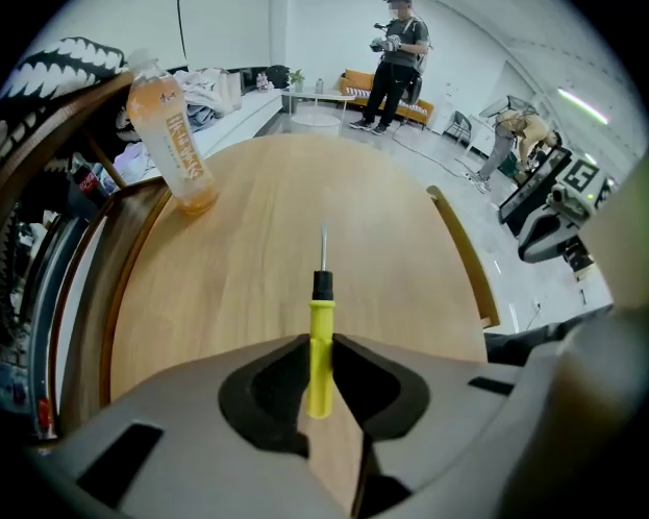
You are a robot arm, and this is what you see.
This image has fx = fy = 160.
> What's the range from the camera to the spot at (440, 314)? Round it.
0.16 m
> What's the range from the camera to the spot at (407, 257)? Round it.
0.20 m
> What's the range from the camera to the spot at (214, 244)? Round it.
0.18 m
> What's the range from the camera to the spot at (321, 130)? Round it.
1.08 m
